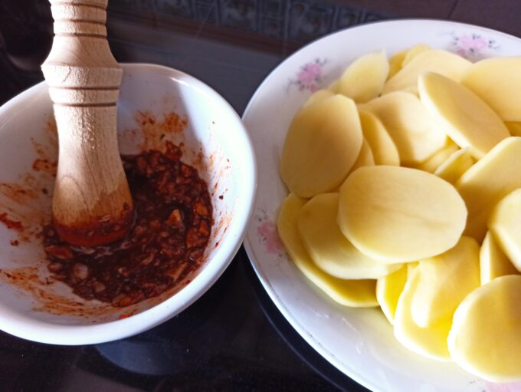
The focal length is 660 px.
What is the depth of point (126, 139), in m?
0.41
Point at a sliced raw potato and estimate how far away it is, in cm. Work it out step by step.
Pixel: (399, 213)
Endpoints: (339, 204), (463, 222)
Size in the image = sqrt((463 - 339)^2 + (222 - 204)^2) = 125 px
Real size: about 6.9 cm
Depth = focal length * real size / size in the image = 660 * 6.9 / 125 = 36.4 cm
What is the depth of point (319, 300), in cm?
36.5
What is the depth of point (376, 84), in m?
0.44
